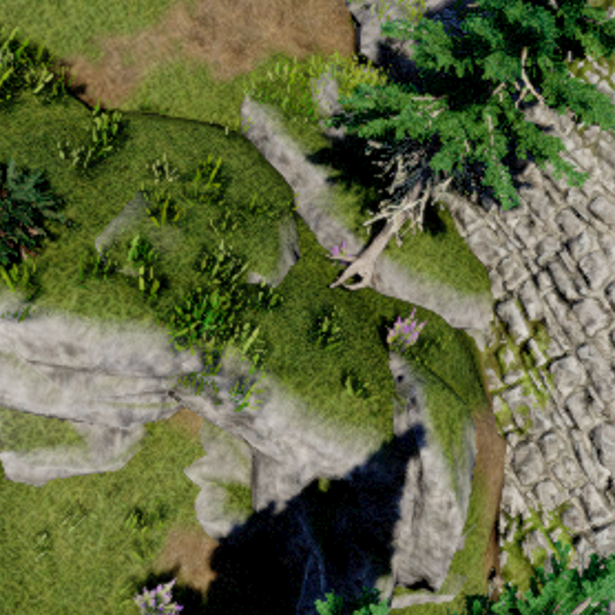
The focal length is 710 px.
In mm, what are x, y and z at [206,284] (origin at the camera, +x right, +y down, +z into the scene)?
(-1498, -445, 11644)

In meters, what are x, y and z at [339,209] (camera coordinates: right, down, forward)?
(0.71, -2.05, 14.32)

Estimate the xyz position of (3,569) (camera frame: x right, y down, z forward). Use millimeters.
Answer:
(-3804, 3275, 10598)

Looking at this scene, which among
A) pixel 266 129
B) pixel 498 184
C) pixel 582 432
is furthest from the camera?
pixel 266 129

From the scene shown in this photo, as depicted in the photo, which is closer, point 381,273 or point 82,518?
point 82,518

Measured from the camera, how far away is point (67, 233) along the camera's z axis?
37.2 ft

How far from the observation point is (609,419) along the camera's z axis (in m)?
12.4

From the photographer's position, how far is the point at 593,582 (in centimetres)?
519

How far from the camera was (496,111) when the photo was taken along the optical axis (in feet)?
36.6

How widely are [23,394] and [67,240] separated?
229cm

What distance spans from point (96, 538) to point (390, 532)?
4.20 meters

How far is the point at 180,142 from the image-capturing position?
14182mm

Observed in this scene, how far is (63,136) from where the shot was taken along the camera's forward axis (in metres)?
13.1

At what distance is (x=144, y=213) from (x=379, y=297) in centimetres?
461

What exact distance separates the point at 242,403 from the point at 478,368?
5263 mm

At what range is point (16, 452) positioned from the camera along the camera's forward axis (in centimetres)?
1092

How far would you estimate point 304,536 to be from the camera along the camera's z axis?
36.6 feet

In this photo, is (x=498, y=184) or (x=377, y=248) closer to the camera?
(x=498, y=184)

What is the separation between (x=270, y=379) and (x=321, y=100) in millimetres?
7518

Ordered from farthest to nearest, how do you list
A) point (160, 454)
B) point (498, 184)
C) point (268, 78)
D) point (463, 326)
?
point (268, 78) → point (463, 326) → point (160, 454) → point (498, 184)

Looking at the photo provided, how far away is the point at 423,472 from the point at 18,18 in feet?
36.8

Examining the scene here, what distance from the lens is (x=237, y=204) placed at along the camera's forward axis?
13309mm

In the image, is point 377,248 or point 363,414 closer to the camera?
point 363,414
